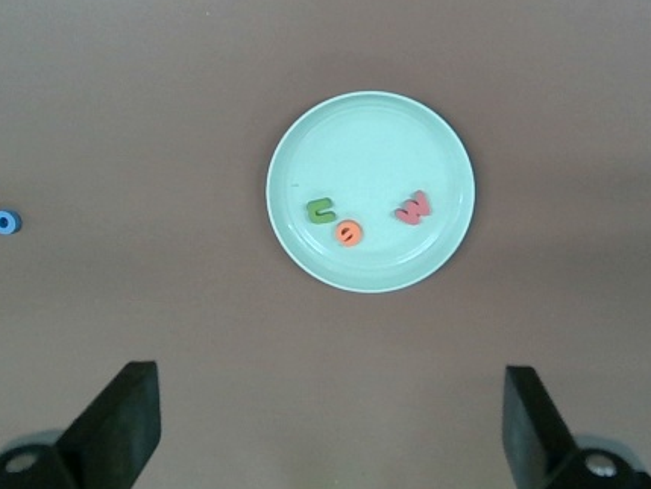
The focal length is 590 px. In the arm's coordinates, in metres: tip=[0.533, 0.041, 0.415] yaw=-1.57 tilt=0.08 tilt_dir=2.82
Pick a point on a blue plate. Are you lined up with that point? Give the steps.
Blue plate: at (363, 151)
Going straight down, the gripper lands at: (370, 146)
Gap right in the image ≈ -0.007 m
Gap up in the image ≈ -0.005 m
Image right, in the arm's axes = (cos(yaw), sin(yaw)) = (cos(-1.57), sin(-1.57)) = (0.001, -1.000)
Image up, in the arm's axes = (-sin(yaw), cos(yaw)) = (1.000, 0.001)
Move = gap right · image right + gap up · image up = -0.007 · (0.001, -1.000) + (-0.005) · (1.000, 0.001) = (-0.005, 0.007) m
New position = tip + move = (0.533, 0.041) + (-0.005, 0.007) = (0.528, 0.048) m
Length of the move = √((-0.005)² + 0.007²) = 0.009 m
Lined up (within 0.02 m)? 0.009 < 0.02, so yes
